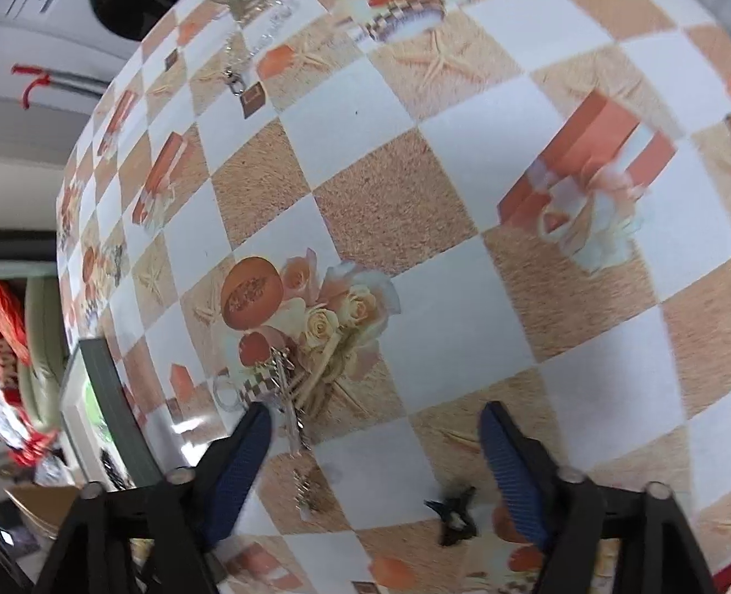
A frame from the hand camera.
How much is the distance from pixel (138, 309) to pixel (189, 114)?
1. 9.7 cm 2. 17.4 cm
2. 17.4 cm
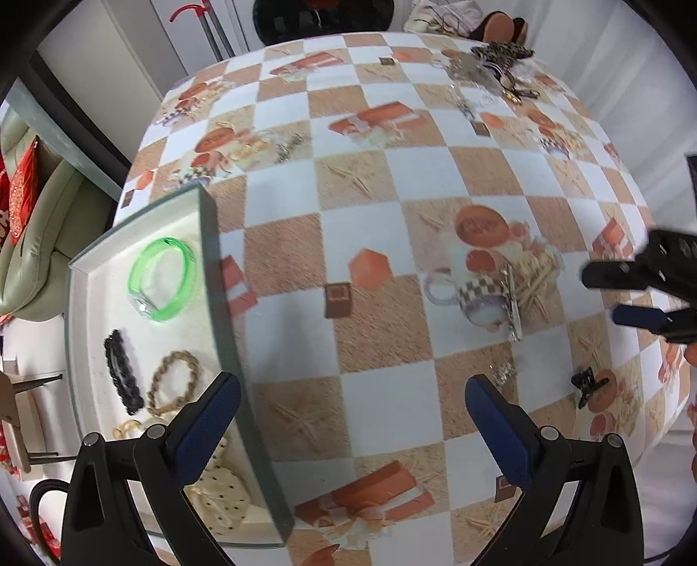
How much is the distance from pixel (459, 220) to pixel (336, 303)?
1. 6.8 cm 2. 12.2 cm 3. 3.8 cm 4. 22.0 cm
2. 12.2 cm
